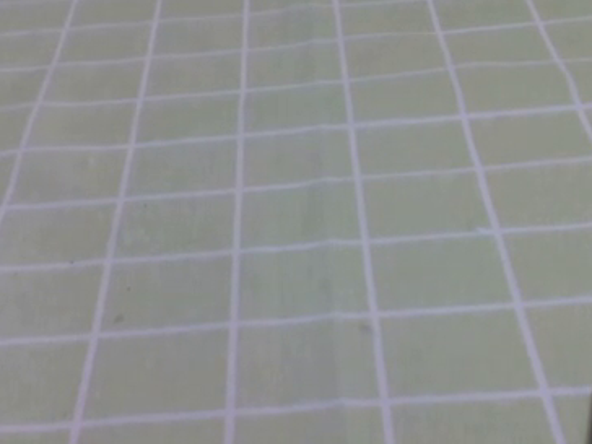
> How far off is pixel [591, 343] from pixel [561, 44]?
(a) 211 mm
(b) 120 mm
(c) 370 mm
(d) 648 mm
a
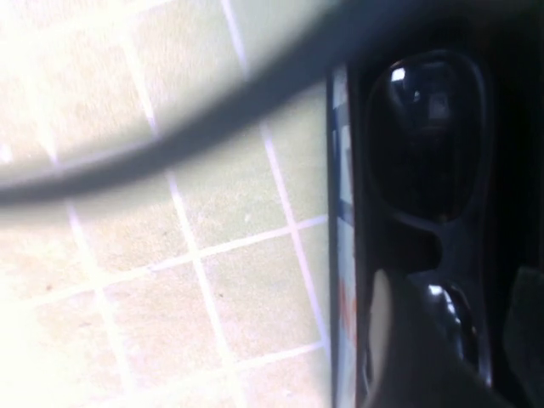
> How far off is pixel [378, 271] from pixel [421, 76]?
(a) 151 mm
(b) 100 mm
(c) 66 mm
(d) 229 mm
c
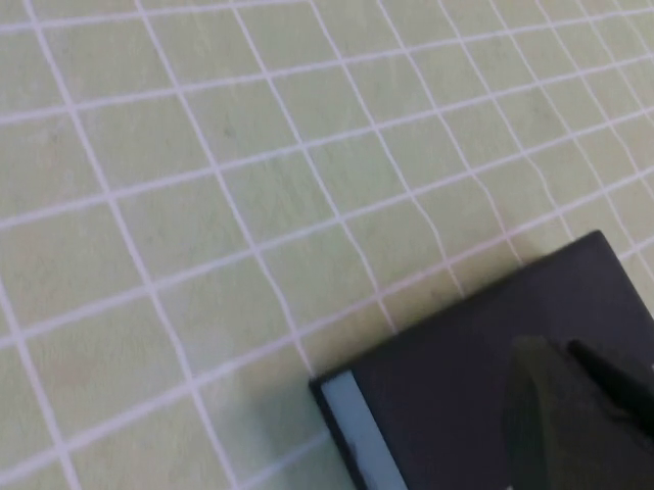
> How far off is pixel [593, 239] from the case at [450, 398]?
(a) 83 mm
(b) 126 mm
b
